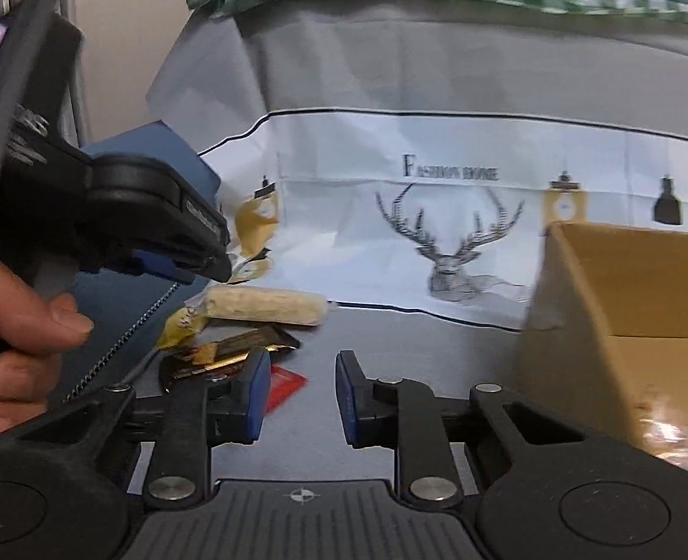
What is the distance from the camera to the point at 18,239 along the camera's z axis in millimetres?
134

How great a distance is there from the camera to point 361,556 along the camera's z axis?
4.7 cm

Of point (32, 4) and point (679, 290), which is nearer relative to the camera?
point (32, 4)

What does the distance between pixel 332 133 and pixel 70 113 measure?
0.642 metres

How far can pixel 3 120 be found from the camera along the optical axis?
0.317 feet

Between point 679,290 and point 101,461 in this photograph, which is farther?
point 679,290

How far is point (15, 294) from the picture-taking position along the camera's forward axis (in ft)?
0.361

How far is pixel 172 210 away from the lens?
0.163 meters

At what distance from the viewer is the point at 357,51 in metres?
0.521

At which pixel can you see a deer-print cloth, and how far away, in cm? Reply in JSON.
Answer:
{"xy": [456, 238], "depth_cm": 54.9}

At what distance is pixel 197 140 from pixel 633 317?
1.654 feet

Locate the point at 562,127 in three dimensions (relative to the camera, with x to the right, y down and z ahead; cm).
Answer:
(28.9, -19.2, 50.4)

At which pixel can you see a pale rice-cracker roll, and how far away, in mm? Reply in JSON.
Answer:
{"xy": [269, 306], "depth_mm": 398}

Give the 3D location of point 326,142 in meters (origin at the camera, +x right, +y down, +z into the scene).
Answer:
(-0.021, -0.173, 0.544)

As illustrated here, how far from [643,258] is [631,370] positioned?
0.304 feet

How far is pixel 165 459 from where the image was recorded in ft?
0.209

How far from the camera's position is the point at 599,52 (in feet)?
1.533

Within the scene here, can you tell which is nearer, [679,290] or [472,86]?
[679,290]

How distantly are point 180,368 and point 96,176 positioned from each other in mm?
226

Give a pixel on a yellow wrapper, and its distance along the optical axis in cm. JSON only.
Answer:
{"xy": [183, 324], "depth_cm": 34.9}

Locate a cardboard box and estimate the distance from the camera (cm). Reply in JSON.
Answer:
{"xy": [663, 309], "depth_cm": 32.7}
